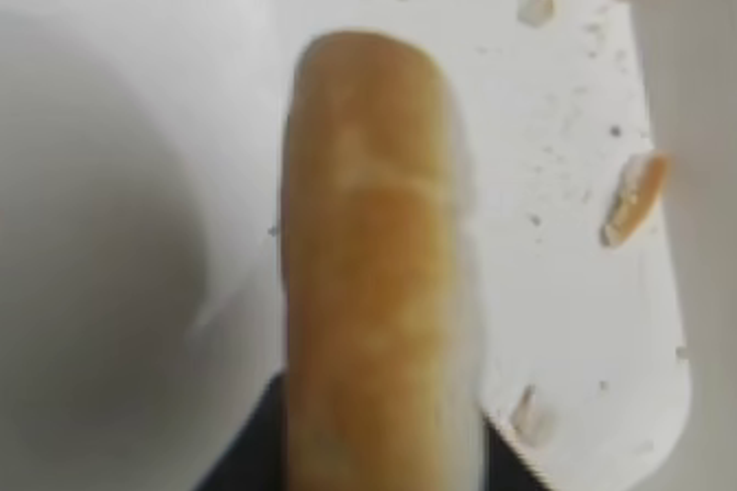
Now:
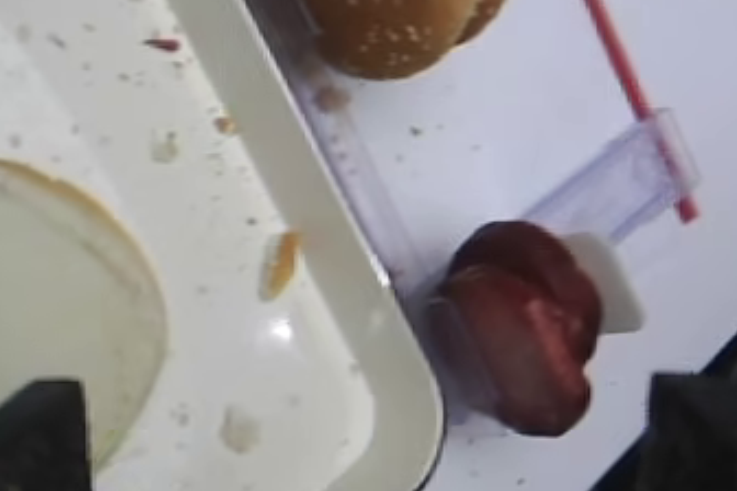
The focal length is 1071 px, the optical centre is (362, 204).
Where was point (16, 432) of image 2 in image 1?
on the gripper
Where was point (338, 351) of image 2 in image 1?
[669, 326]
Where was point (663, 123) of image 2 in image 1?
out of view
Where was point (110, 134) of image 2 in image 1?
out of view
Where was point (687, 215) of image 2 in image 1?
out of view
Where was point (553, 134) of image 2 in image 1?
out of view
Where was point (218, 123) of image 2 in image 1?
out of view
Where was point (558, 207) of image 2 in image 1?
out of view
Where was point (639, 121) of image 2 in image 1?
out of view
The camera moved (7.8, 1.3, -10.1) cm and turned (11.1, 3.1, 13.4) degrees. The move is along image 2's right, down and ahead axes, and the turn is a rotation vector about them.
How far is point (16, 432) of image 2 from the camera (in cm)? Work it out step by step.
Same point in image 1: it moves with the camera, so can't triangulate
Depth by eye ~ 10.1 cm
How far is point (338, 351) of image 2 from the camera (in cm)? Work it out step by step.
Same point in image 1: (669, 326)
Lens distortion: small
Without the rotation = (669, 326) rotated by (-11.1, -3.1, -13.4) degrees = (662, 467)
Disparity in x = 662 - 338 = 324 px
Pixels from centre = 662 - 362 = 300 px
Depth = (focal length * move right - pixels from centre * move ahead) / disparity = (1071 * 7.8 - 300 * (-10.1)) / 324 = (8353.8 - (-3030)) / 324 = 11383.8 / 324 = 35.1 cm
